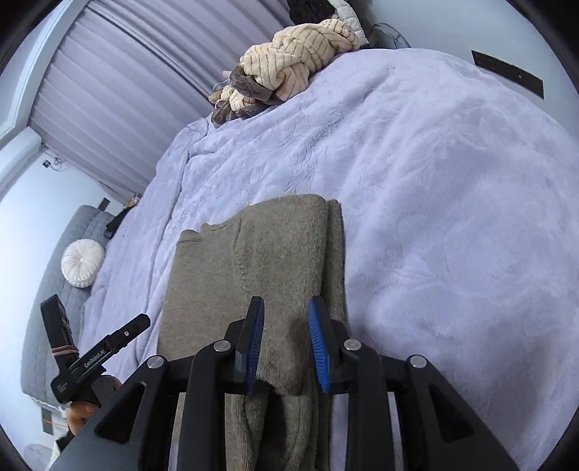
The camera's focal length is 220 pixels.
How far from the camera would you say the spot at pixel (219, 152) is (m)? Roughly is fine. Number only. 0.47
what is distance of the spot at pixel (215, 433) to the camera
Report lengths in m. Roughly is fine. Number only. 0.04
Which of these two is further from the camera: the spot at pixel (383, 192), the spot at pixel (398, 375)? spot at pixel (383, 192)
Depth to the spot at pixel (212, 81), please. Report lengths in m. Roughly is fine. Number only. 1.24
How far away from the viewer does the spot at pixel (277, 121) sit (m)? Roughly is fine. Number only. 0.36
Work out how far the spot at pixel (315, 200) is from the camera's viewpoint. Report lengths in m. Roughly is fine. Number only. 0.19
